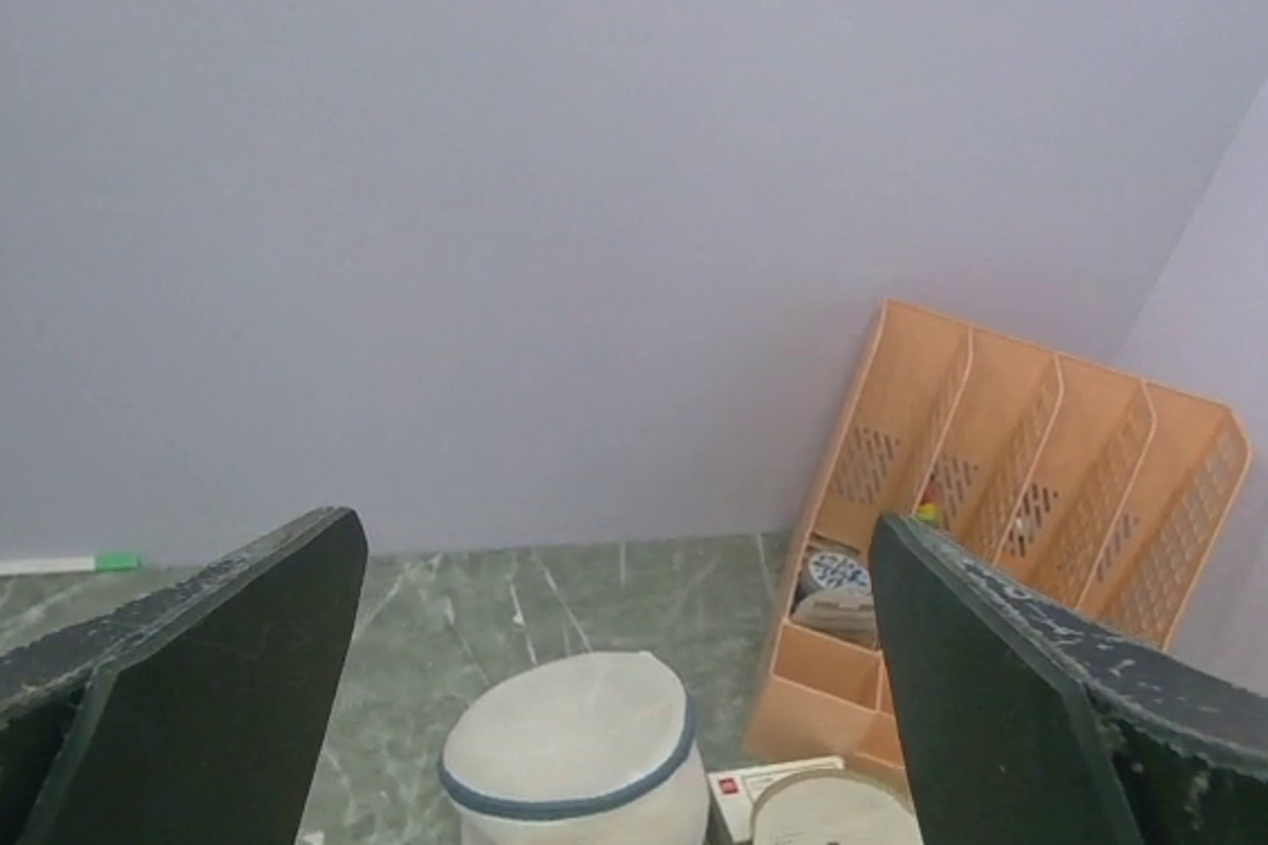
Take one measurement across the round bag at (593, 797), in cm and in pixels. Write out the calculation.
True span ≈ 14.9 cm
Opposite edges: (463, 830), (702, 770)
Span in the image = √((702 - 463)² + (830 - 770)²) = 246 px
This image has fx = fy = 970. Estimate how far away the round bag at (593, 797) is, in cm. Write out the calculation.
Distance from the camera = focal length × true span / span in the image = 970 × 14.9 / 246 = 58.8 cm
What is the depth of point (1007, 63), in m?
0.802
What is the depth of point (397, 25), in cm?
63.7
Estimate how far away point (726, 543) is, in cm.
98.1
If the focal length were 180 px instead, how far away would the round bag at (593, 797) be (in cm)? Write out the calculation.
Distance from the camera = focal length × true span / span in the image = 180 × 14.9 / 246 = 10.9 cm
